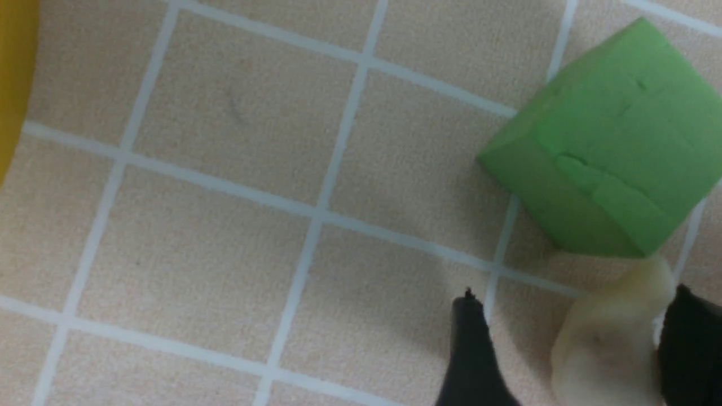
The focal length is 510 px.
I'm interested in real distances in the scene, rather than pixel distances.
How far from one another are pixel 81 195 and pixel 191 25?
0.050 meters

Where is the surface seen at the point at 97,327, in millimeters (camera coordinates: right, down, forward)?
(-65, 27, 122)

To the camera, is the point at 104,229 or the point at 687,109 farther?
the point at 104,229

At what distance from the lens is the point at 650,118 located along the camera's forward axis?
0.326 ft

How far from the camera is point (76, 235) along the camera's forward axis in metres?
0.123

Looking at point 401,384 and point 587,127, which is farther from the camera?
point 401,384

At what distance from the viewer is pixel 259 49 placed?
5.10 inches

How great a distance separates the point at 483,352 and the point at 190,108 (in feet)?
0.294

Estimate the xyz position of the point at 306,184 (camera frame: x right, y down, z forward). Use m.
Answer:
(-0.017, -0.007, 0.129)

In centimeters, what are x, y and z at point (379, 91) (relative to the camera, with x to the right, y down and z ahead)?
(0.2, -3.1, 13.2)

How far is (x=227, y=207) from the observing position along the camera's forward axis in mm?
127

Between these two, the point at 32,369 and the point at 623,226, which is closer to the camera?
the point at 623,226

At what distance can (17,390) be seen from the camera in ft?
0.393

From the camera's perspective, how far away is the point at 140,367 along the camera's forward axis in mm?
123

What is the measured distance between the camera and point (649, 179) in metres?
0.099

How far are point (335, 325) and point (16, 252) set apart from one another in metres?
0.078

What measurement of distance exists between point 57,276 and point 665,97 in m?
0.139

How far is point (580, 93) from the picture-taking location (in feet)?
0.328

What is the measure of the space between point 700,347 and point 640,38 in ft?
0.197

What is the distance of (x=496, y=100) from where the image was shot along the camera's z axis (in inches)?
5.30

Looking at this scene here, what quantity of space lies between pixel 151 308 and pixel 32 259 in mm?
30
